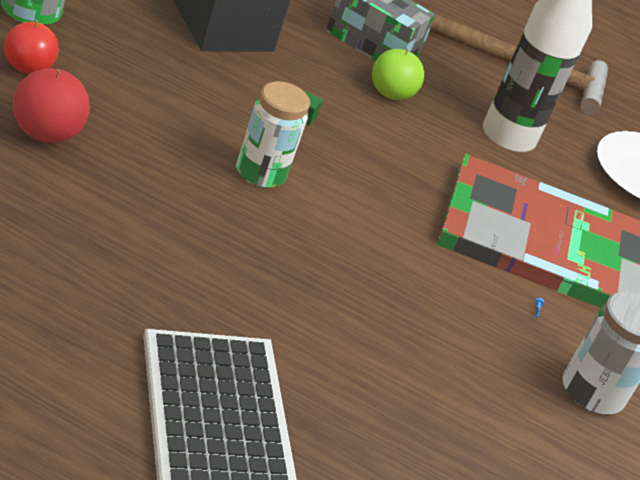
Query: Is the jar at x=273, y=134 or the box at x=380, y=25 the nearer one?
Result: jar
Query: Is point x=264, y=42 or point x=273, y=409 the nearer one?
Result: point x=273, y=409
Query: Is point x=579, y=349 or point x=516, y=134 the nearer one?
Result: point x=579, y=349
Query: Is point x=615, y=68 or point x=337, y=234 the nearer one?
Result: point x=337, y=234
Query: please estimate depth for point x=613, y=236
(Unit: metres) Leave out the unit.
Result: 1.78
